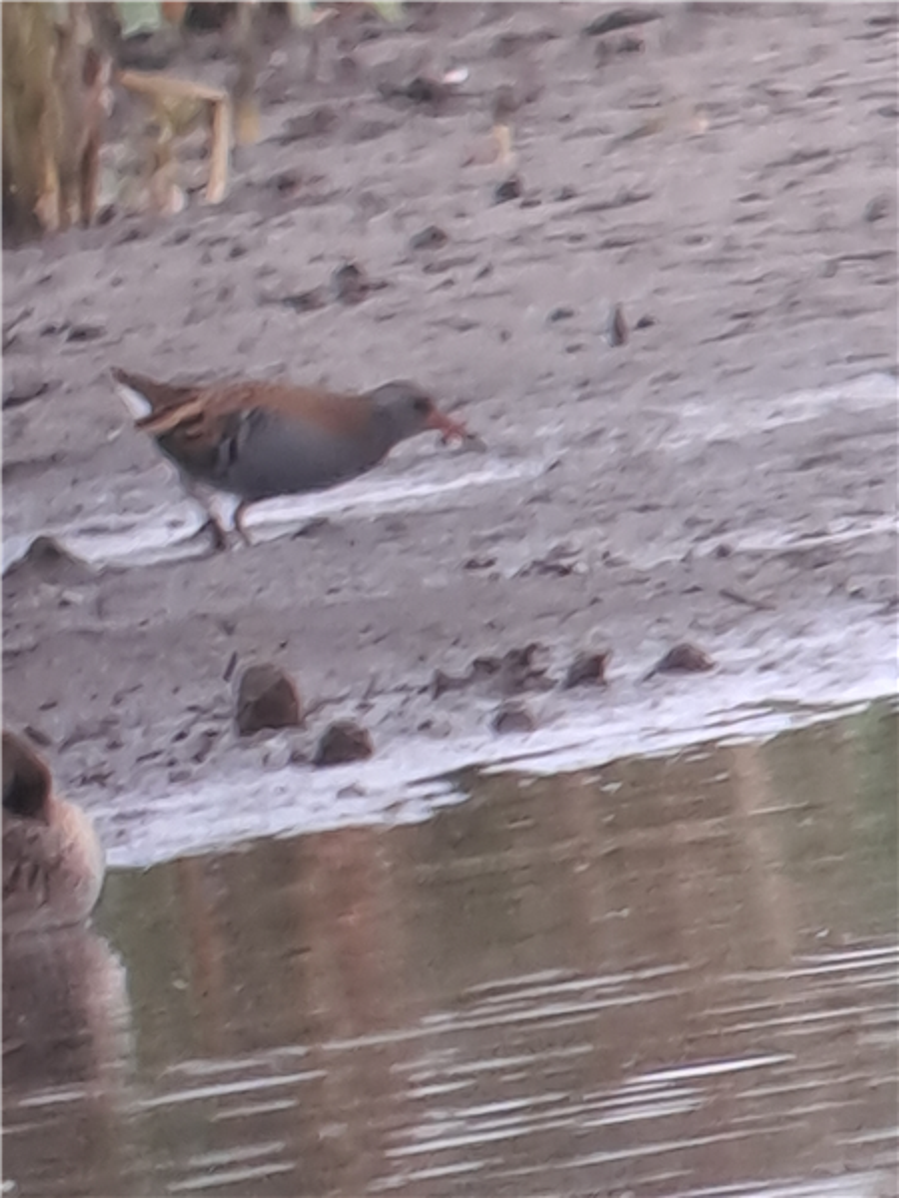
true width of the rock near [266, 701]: 0.04 m
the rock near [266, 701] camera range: 1.29 m
